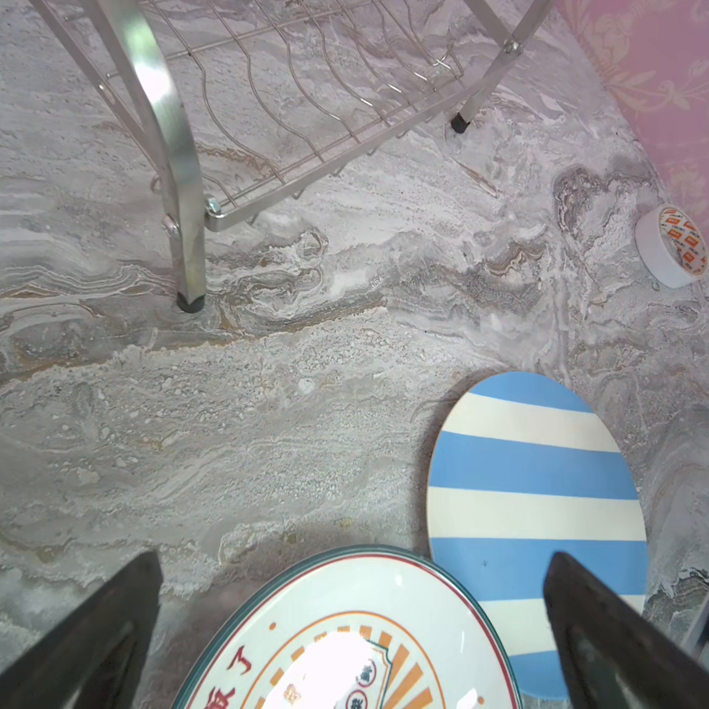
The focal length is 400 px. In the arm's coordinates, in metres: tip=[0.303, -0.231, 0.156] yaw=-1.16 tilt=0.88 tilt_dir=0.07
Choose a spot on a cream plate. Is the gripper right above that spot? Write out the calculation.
Cream plate: pixel (362, 631)
Where the gripper would land: (248, 534)
Gap right in the image ≈ 0.067 m
Gap up in the image ≈ -0.050 m
Image right, in the arm's axes = (cos(yaw), sin(yaw)) = (cos(-1.16), sin(-1.16)) = (0.399, -0.917)
Image up, in the arm's axes = (-sin(yaw), cos(yaw)) = (0.917, 0.399)
Move = gap right * image right + gap up * image up = 0.067 * (0.399, -0.917) + (-0.050) * (0.917, 0.399) = (-0.019, -0.081) m
Target = tip + move = (0.303, -0.231) + (-0.019, -0.081) = (0.284, -0.312) m
Distance to move = sqrt((-0.019)^2 + (-0.081)^2) = 0.083 m
Lined up (within 0.02 m)? 0.083 >= 0.02, so no
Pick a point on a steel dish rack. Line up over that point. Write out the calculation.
Steel dish rack: pixel (303, 80)
Where the gripper would land: (248, 534)
Gap right in the image ≈ 0.018 m
Gap up in the image ≈ 0.328 m
Image right, in the arm's axes = (cos(yaw), sin(yaw)) = (cos(-1.16), sin(-1.16)) = (0.399, -0.917)
Image up, in the arm's axes = (-sin(yaw), cos(yaw)) = (0.917, 0.399)
Move = gap right * image right + gap up * image up = 0.018 * (0.399, -0.917) + 0.328 * (0.917, 0.399) = (0.308, 0.114) m
Target = tip + move = (0.303, -0.231) + (0.308, 0.114) = (0.611, -0.117) m
Distance to move = sqrt(0.308^2 + 0.114^2) = 0.328 m
Lined up before the move (within 0.02 m)? 0.328 >= 0.02, so no
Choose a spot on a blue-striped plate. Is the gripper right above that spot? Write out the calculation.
Blue-striped plate: pixel (531, 488)
Where the gripper would land: (248, 534)
Gap right in the image ≈ 0.208 m
Gap up in the image ≈ 0.023 m
Image right, in the arm's axes = (cos(yaw), sin(yaw)) = (cos(-1.16), sin(-1.16)) = (0.399, -0.917)
Image up, in the arm's axes = (-sin(yaw), cos(yaw)) = (0.917, 0.399)
Move = gap right * image right + gap up * image up = 0.208 * (0.399, -0.917) + 0.023 * (0.917, 0.399) = (0.104, -0.182) m
Target = tip + move = (0.303, -0.231) + (0.104, -0.182) = (0.407, -0.413) m
Distance to move = sqrt(0.104^2 + (-0.182)^2) = 0.210 m
Lined up (within 0.02 m)? 0.210 >= 0.02, so no
